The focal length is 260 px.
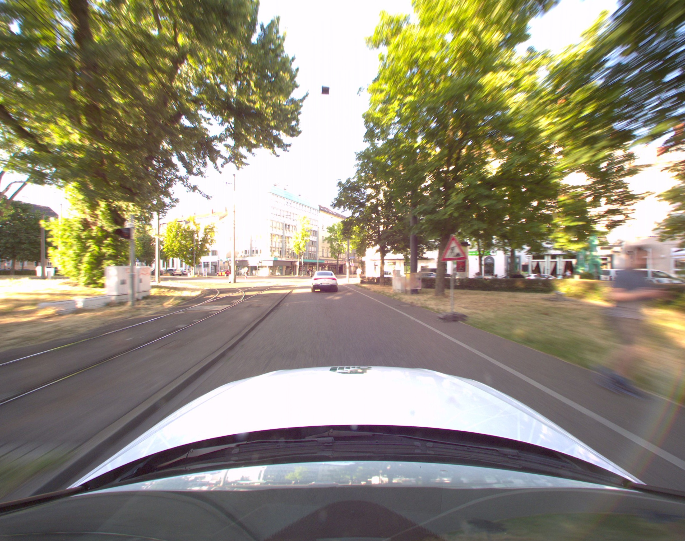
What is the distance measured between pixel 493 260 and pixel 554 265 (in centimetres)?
695

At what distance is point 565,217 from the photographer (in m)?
8.63

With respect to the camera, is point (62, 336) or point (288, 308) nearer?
point (62, 336)

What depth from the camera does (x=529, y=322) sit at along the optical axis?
644 centimetres

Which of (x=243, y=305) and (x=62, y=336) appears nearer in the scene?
(x=62, y=336)

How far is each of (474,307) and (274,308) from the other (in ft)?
24.9

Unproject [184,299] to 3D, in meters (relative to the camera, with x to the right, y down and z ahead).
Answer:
(-7.41, 1.39, 11.67)

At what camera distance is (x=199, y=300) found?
12.3 meters

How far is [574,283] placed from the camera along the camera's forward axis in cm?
1215

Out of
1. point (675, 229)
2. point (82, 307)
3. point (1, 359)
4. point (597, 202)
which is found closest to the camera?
point (1, 359)

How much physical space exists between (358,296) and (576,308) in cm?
899

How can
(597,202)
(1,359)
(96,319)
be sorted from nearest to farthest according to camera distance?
(1,359) → (96,319) → (597,202)

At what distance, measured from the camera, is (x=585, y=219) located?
27.5ft

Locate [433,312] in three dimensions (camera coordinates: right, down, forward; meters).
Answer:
(2.96, 1.47, 8.76)

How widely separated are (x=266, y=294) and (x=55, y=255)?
918 cm

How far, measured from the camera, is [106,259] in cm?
1240

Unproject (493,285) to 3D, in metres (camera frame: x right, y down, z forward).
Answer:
(8.99, 1.03, 15.75)

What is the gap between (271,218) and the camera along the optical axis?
5628cm

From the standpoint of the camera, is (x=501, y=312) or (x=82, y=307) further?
(x=82, y=307)

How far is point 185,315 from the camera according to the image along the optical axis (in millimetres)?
8237

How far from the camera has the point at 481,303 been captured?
382 inches

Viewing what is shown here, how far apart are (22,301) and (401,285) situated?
1522cm

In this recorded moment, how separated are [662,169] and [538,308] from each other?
427 centimetres
